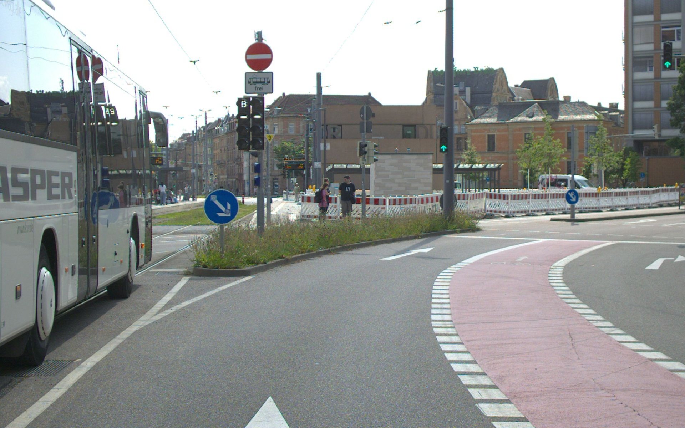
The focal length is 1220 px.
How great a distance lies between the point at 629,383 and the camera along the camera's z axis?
994 centimetres

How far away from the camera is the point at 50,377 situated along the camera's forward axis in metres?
9.70

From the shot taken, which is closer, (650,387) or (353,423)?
(353,423)

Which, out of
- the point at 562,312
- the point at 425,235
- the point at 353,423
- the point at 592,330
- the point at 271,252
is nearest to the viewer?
the point at 353,423

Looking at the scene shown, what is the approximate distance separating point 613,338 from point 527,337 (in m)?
0.92

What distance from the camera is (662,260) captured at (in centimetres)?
2626

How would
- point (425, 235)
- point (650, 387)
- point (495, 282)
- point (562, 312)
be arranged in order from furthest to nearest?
point (425, 235)
point (495, 282)
point (562, 312)
point (650, 387)

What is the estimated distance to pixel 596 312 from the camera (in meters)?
15.7

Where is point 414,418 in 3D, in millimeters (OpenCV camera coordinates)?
(495, 1391, 8182)

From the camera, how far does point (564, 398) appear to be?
915 centimetres

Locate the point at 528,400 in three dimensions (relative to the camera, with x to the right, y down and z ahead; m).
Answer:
(1.39, 1.40, 9.00)

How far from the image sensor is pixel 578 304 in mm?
16738

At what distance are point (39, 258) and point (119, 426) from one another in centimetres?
217

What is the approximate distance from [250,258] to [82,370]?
11.0 m

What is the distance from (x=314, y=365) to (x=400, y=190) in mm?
46218

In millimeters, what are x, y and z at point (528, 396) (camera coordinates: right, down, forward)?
(1435, 1415, 9300)

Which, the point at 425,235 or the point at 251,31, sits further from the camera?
the point at 425,235

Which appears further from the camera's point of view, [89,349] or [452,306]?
[452,306]

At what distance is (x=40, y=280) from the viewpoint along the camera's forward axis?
9.49m

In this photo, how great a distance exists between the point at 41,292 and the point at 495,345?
4.84 meters

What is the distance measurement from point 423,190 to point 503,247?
2657cm

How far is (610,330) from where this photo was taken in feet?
45.6

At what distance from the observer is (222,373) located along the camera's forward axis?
1017cm
